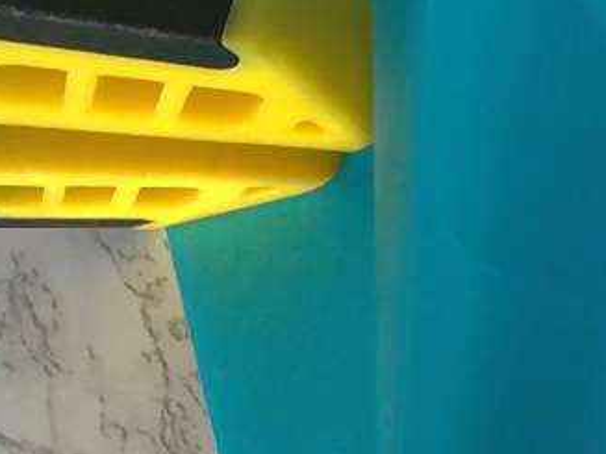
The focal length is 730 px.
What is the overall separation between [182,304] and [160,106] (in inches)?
1.86

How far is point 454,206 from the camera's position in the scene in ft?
0.35

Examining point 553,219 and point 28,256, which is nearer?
point 553,219

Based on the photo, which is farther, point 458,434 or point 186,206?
point 186,206

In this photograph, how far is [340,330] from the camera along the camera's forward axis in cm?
11.8

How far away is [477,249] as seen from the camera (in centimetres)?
10.3

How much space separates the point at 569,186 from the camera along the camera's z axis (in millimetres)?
104

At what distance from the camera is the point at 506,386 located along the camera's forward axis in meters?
0.10

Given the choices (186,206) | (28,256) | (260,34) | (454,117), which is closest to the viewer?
(260,34)

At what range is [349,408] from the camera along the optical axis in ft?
0.37

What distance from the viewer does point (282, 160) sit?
12.6 centimetres

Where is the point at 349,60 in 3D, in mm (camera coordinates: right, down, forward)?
(7, -23, 105)

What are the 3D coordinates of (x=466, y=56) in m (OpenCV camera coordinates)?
(0.025, -0.026, 0.113)

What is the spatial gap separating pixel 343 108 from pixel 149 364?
2.28 inches

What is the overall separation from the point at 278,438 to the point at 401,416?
0.085 ft

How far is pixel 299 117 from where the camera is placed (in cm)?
10.2

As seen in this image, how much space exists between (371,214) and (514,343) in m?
0.04

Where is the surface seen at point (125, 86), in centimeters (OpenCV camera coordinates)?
(-2.1, -1.7, 9.4)

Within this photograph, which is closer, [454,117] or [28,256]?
[454,117]

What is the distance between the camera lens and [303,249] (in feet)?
0.41

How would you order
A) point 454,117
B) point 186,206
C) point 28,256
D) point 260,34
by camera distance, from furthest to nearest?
point 28,256 → point 186,206 → point 454,117 → point 260,34

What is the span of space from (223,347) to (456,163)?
5.0 cm
